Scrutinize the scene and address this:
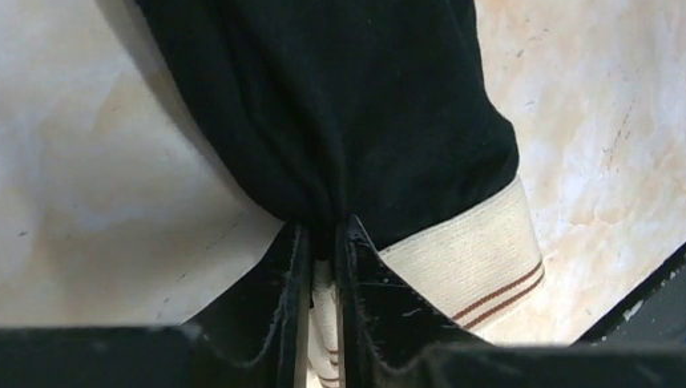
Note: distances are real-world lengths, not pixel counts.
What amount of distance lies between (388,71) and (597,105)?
12.5cm

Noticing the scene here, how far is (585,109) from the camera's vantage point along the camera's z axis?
226 millimetres

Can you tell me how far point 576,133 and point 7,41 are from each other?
198 millimetres

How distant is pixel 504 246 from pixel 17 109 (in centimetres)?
12.6

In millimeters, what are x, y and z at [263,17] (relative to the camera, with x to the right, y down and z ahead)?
(-17, -37, 118)

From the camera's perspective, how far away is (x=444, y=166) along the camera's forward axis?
15.8cm

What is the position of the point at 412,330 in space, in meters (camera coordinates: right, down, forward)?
(0.010, 0.019, 0.084)

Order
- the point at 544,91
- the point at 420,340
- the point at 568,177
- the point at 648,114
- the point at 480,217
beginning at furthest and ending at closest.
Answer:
the point at 648,114 → the point at 568,177 → the point at 544,91 → the point at 480,217 → the point at 420,340

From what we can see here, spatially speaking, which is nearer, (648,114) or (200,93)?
(200,93)

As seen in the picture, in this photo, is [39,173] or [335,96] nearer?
[39,173]

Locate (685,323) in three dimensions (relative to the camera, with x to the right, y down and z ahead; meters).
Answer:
(0.206, 0.078, 0.358)

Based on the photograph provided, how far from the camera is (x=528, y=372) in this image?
0.131 ft

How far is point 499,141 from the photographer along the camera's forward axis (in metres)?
0.165

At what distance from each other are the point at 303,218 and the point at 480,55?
7.5 centimetres

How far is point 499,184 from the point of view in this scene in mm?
166

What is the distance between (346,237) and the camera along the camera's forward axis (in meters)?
0.132

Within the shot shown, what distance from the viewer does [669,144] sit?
0.281m

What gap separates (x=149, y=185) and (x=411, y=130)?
0.067 m

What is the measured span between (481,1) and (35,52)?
125 mm

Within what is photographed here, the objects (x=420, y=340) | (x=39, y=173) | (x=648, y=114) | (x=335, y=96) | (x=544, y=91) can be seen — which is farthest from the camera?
(x=648, y=114)

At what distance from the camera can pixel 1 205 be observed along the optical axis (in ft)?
0.353

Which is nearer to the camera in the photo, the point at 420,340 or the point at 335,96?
the point at 420,340

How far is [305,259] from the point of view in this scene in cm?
12.9
